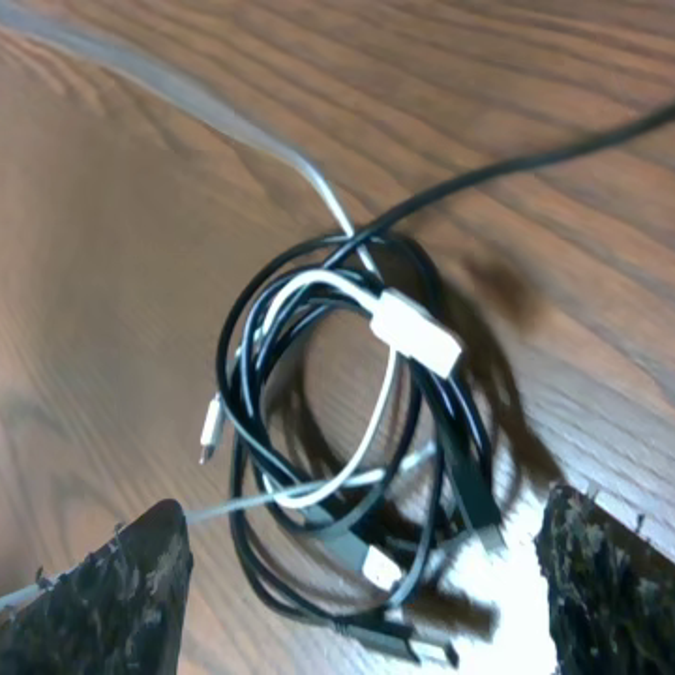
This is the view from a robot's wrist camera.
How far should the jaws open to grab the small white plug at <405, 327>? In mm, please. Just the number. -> 14
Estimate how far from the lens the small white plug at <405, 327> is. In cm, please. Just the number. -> 17.4
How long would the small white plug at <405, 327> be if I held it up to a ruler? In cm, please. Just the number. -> 2.9
